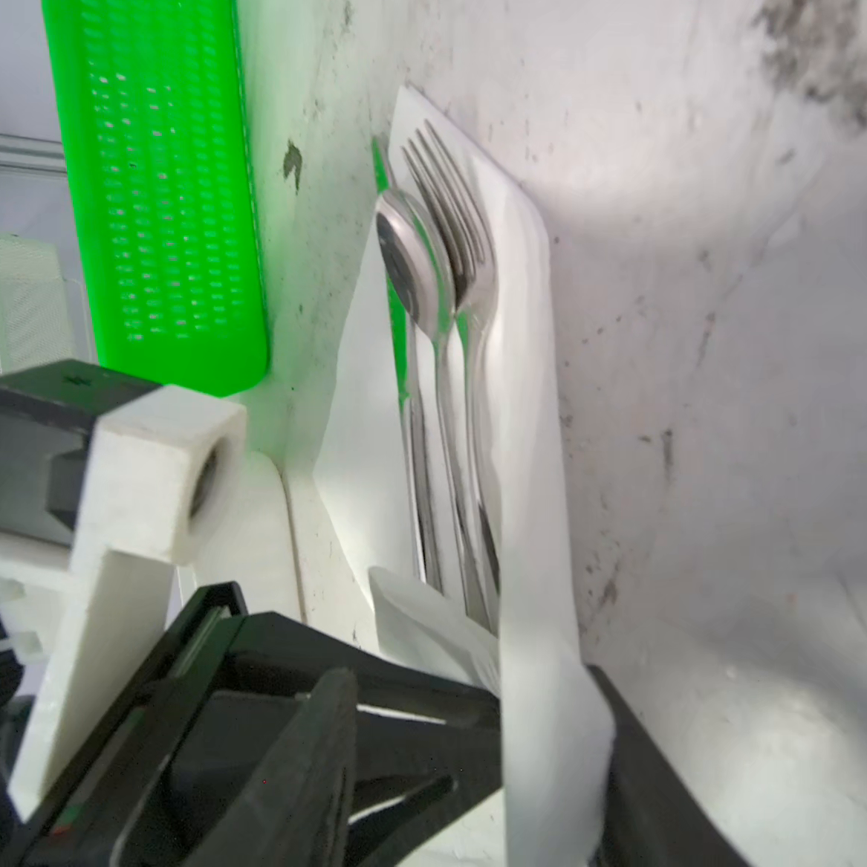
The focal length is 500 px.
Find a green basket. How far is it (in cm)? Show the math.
Location: (140, 33)
Endpoints: (71, 191), (250, 173)
Span in the image = sqrt((250 - 71)**2 + (191 - 173)**2) = 180 px
Physical span ~ 10.2 cm
Distance from the camera = focal length * physical span / span in the image = 500 * 10.2 / 180 = 28.3 cm
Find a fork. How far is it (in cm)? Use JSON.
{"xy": [447, 193], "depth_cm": 15.5}
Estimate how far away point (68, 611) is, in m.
0.104
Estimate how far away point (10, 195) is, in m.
0.660
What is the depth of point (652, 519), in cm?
11.1
